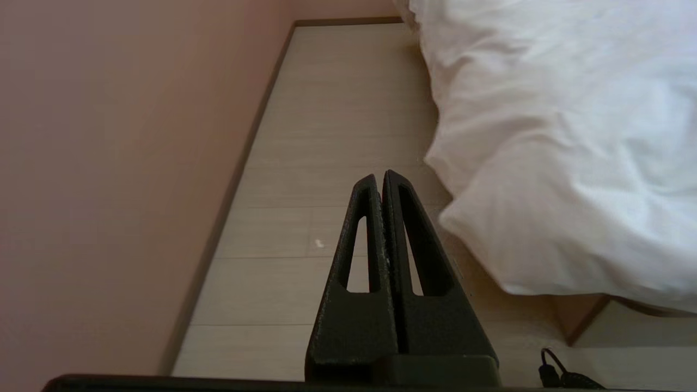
Which is closer: the surface at (571, 304), the surface at (35, 244)? Answer: The surface at (35, 244) sits closer.
Distance of the surface at (459, 181) from the lens (millimeters)? Answer: Somewhere near 574 millimeters.
i need the depth for the surface at (271, 176)
(in millimeters) Answer: Estimated at 1215 millimeters.
I need to know which is nearer the camera, the surface at (573, 331) or the surface at (300, 38). Answer: Going with the surface at (573, 331).
Is the surface at (597, 165) less than 600 millimeters out from the lens? Answer: Yep
Not the pixel distance, the real one: how far is the surface at (300, 38) from the surface at (459, 181) (millimeters)? Answer: I get 1892 millimeters.
How much distance lies between the surface at (571, 304) and the surface at (573, 331), point to point (millimeters)? Answer: Approximately 59 millimeters.
